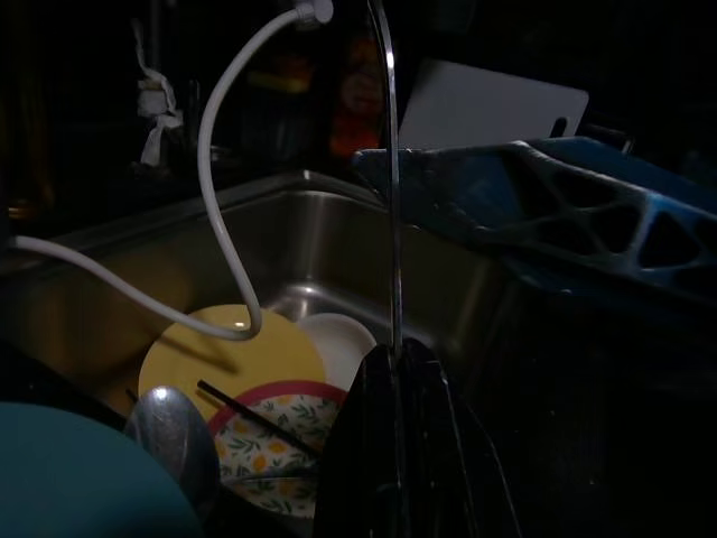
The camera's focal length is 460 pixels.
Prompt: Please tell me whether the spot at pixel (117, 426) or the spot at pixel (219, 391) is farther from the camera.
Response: The spot at pixel (219, 391).

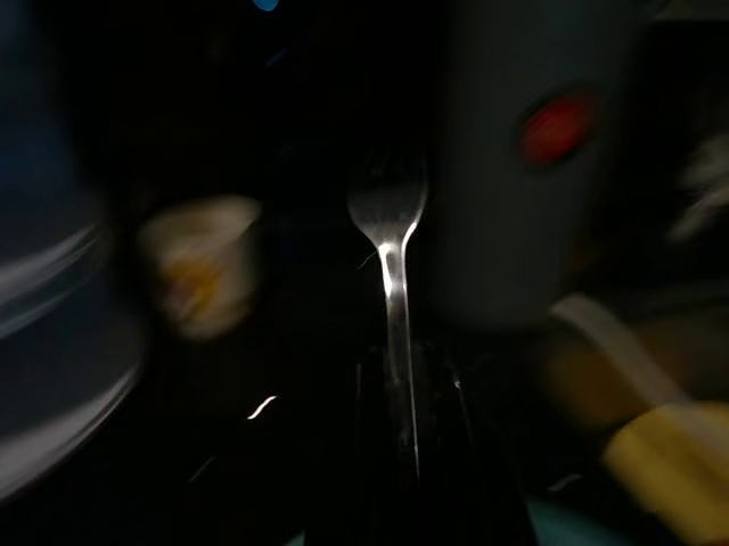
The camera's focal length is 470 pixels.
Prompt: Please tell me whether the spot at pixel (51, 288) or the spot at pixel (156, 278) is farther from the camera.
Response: The spot at pixel (156, 278).

